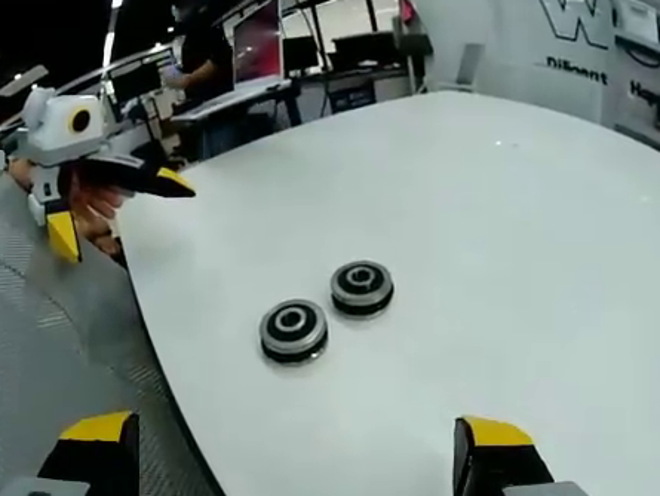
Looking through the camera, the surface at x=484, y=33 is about 1.45 m away.
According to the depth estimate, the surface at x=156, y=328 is 0.22 m from the camera.
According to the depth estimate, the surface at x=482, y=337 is 0.18 m from the camera.
